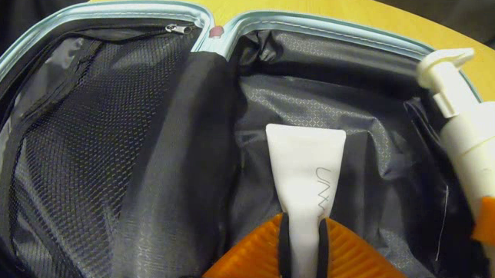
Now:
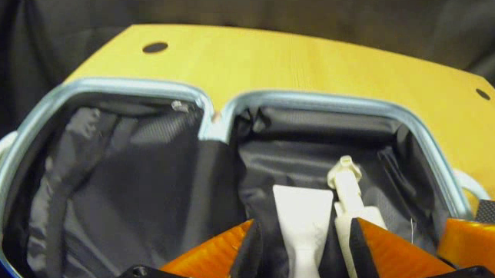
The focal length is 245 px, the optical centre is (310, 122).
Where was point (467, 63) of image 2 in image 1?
[488, 37]
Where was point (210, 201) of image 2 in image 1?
[192, 127]
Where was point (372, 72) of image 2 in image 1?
[393, 29]
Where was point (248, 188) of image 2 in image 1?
[247, 129]
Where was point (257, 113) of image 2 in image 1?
[268, 37]
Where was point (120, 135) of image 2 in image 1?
[100, 62]
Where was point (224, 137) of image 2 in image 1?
[222, 53]
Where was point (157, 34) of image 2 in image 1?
out of view
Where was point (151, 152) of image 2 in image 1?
[131, 76]
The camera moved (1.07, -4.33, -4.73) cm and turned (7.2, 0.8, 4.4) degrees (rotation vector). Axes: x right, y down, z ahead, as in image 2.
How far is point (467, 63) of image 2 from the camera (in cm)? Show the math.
Match in image 1: (488, 37)
Lens distortion: too large to triangulate
Depth ~ 70.2 cm
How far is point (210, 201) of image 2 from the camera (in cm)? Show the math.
Match in image 1: (192, 127)
Lens distortion: too large to triangulate
Depth ~ 15.3 cm
